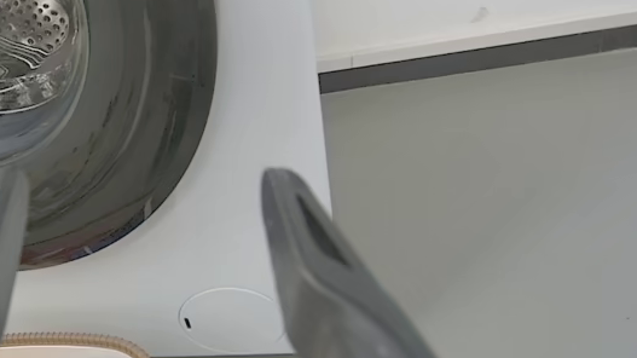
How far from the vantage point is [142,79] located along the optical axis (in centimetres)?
40.7

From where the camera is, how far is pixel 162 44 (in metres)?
0.39

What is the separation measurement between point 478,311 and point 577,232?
177 millimetres

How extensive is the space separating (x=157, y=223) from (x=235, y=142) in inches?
4.67

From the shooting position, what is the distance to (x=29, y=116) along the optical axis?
0.51 meters

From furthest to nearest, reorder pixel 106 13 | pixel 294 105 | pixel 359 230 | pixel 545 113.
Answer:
pixel 545 113
pixel 359 230
pixel 294 105
pixel 106 13

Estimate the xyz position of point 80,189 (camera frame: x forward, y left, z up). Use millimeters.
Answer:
(464, 192, -9)

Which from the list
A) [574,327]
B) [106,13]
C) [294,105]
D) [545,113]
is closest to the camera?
[106,13]

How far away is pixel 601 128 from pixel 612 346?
0.39 metres

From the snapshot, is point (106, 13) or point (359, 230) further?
point (359, 230)

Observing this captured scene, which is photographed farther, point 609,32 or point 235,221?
point 609,32

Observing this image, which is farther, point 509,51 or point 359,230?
point 509,51

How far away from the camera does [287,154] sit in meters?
0.51

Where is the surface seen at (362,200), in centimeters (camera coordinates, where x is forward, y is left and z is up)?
(92.5, -5.7, -3.0)

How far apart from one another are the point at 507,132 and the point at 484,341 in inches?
15.54

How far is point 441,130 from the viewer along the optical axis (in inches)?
41.03

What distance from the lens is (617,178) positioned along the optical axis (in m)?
0.92

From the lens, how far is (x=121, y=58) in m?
0.40

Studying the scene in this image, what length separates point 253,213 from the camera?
21.71 inches

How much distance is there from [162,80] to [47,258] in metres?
0.21

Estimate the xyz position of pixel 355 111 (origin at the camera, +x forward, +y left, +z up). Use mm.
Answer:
(1111, -60, 119)

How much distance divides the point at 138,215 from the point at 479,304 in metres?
0.45

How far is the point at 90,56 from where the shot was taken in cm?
41.7
